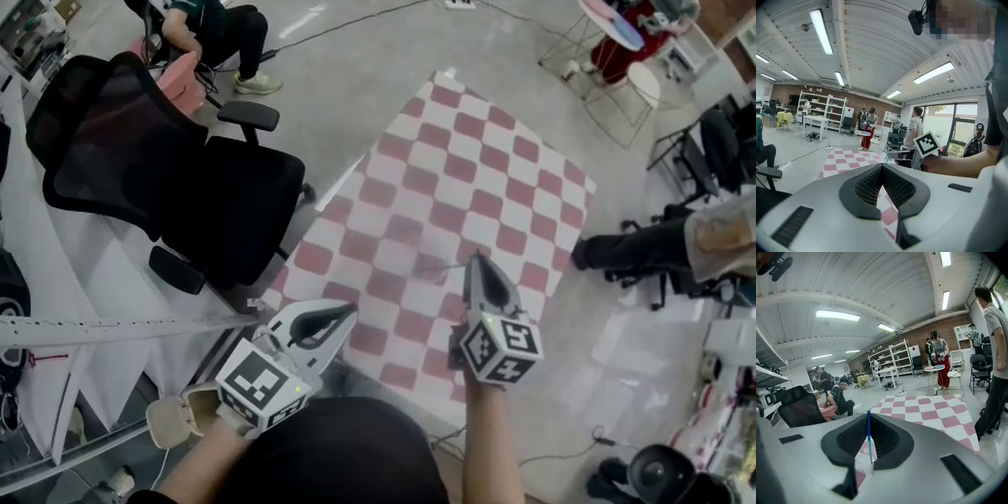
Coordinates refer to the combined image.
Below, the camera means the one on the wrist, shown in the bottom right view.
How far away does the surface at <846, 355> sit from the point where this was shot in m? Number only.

4.92

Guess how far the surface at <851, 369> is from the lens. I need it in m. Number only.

5.50

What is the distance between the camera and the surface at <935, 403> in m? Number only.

0.42

